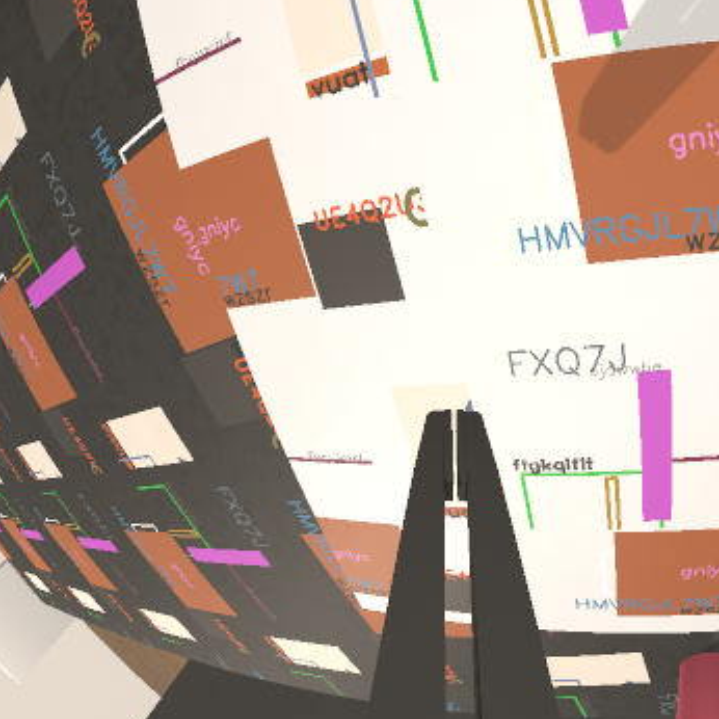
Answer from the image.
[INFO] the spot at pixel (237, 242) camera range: 17.4 cm.
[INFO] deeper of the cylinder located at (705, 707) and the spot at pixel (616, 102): The cylinder located at (705, 707).
